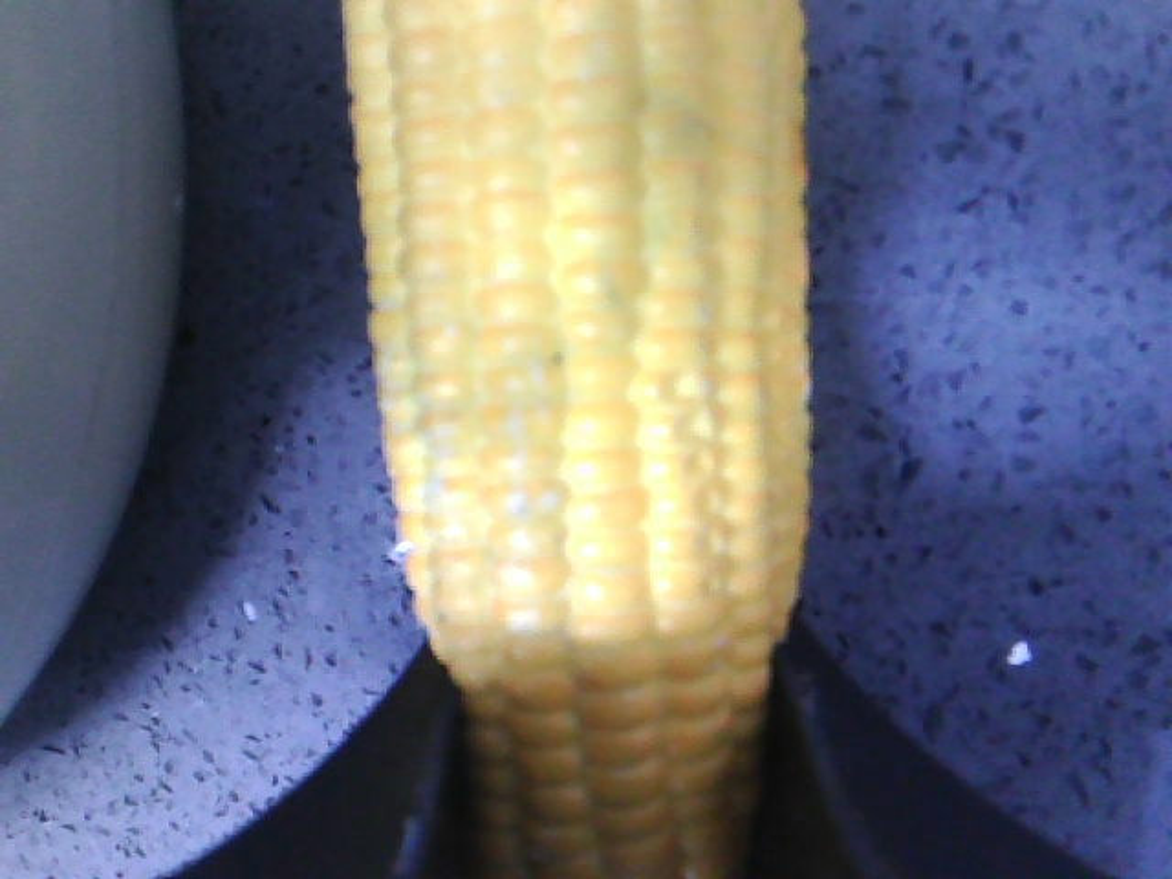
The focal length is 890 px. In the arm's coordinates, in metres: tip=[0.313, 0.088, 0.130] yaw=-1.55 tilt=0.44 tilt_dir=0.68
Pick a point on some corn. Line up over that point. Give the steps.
Corn: at (586, 367)
Spot straight below the gripper: (630, 629)
Error right in the image: about 0.010 m (as if seen from straight overhead; perspective puts the point's pixel left of the landing spot)
Error up in the image: about 0.037 m
Image right, in the arm's axes = (cos(yaw), sin(yaw)) = (cos(-1.55), sin(-1.55)) = (0.021, -1.000)
Image up, in the arm's axes = (-sin(yaw), cos(yaw)) = (1.000, 0.021)
Move = error right * image right + error up * image up = 0.010 * (0.021, -1.000) + 0.037 * (1.000, 0.021) = (0.037, -0.009) m
Target = tip + move = (0.313, 0.088) + (0.037, -0.009) = (0.350, 0.079) m
Length of the move = sqrt(0.037^2 + (-0.009)^2) = 0.038 m
Lined up already (within 0.02 m)? 0.038 >= 0.02, so no
